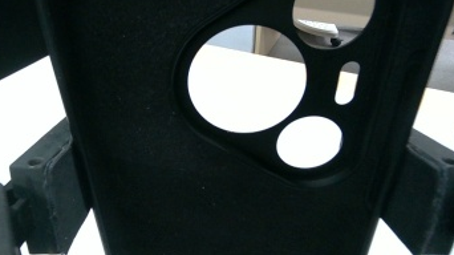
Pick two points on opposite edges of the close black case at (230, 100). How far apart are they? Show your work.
Physical size ≈ 8.0 cm
Edges: (64, 101), (420, 99)
Apparent size = √((420 - 64)² + (101 - 99)²) = 356 px
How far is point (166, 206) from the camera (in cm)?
8.0
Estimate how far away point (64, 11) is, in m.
0.060
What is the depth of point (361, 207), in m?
0.077
